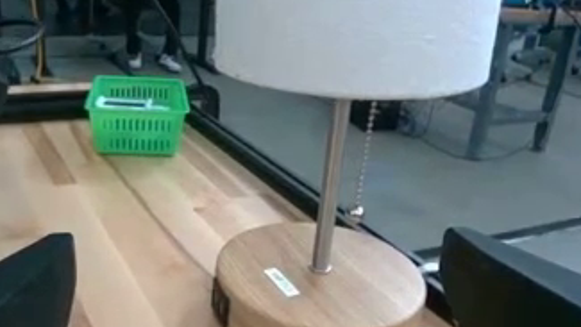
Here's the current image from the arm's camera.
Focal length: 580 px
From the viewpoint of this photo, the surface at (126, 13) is 462.7 cm away.
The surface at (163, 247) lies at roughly 46.2 cm from the camera.
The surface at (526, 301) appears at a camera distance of 8.7 cm.
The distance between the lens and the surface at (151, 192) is 55.7 cm.
